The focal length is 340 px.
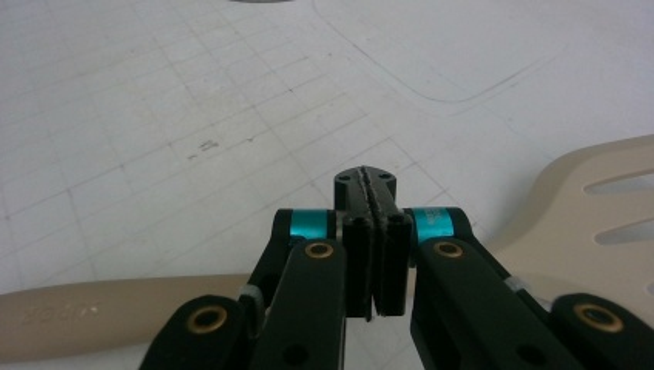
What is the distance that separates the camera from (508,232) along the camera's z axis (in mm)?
133

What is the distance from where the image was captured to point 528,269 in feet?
0.406

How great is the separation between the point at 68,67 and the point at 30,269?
0.127 metres

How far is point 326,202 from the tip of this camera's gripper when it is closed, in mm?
40

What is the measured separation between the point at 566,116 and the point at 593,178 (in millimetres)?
70

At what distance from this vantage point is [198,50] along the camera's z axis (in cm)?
20.9

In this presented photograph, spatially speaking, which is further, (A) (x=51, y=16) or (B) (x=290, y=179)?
(A) (x=51, y=16)

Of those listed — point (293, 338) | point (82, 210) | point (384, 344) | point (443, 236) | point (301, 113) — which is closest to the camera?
point (293, 338)

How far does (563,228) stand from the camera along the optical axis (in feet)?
0.407

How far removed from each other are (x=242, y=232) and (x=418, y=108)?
0.374ft

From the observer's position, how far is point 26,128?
0.561 feet

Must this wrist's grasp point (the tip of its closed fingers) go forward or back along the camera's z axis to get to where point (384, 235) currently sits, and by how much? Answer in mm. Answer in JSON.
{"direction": "back", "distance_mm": 39}

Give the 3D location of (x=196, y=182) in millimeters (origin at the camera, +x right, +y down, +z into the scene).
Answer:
(-60, -1, 155)

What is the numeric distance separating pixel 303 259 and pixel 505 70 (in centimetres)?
19.8

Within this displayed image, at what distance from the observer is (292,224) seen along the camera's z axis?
0.262 ft

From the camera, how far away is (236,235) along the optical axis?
5.57 inches

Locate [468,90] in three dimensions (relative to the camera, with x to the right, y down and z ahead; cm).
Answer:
(8.2, -5.4, 19.3)

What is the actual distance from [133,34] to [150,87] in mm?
56

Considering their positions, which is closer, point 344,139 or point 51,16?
point 344,139

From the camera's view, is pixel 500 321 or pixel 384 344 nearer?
pixel 500 321

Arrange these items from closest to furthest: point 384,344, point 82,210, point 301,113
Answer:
point 384,344, point 82,210, point 301,113

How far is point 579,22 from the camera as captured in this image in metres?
0.233

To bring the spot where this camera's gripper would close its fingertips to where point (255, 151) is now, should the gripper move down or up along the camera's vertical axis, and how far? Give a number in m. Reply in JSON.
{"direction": "up", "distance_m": 0.023}

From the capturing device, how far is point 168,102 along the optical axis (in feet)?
0.601

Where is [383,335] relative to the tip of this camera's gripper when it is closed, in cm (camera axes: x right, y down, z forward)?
(1.2, 4.8, 0.9)

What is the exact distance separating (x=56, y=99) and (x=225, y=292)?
0.539ft

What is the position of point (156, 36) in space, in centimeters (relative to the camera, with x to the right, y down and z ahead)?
(-11.0, -9.6, 21.6)
